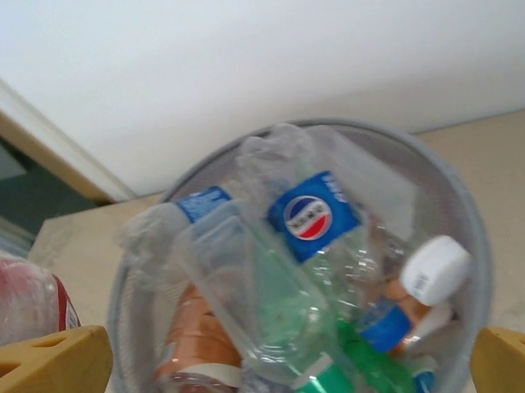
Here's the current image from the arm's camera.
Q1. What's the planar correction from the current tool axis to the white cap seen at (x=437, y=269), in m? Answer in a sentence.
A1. It's 0.081 m right and 0.044 m down in the gripper's frame.

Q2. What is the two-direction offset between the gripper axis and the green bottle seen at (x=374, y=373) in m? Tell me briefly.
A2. Roughly 0.051 m right and 0.111 m down.

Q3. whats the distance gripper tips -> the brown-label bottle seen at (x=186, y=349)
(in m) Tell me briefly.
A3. The gap is 0.174 m.

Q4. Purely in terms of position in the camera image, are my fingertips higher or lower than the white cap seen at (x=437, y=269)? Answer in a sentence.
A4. The fingertips are lower in the camera image.

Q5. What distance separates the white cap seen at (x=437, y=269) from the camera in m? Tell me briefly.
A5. Looks like 0.198 m.

